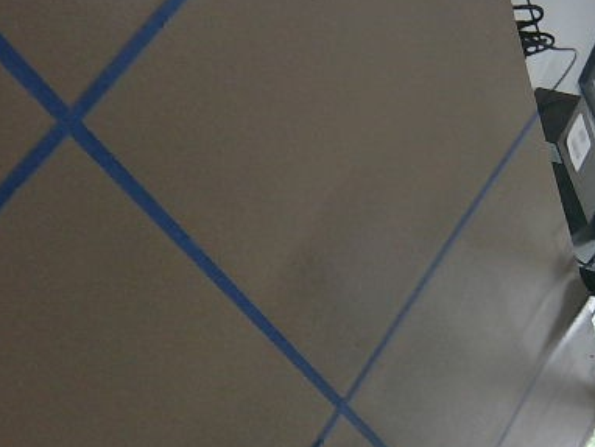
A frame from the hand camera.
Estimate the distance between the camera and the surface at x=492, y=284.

844mm.

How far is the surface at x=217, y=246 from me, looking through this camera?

520mm.

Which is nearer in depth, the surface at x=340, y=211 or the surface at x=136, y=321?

The surface at x=136, y=321.

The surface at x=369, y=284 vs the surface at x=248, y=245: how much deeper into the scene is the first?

124mm.

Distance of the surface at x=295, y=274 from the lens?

587mm.

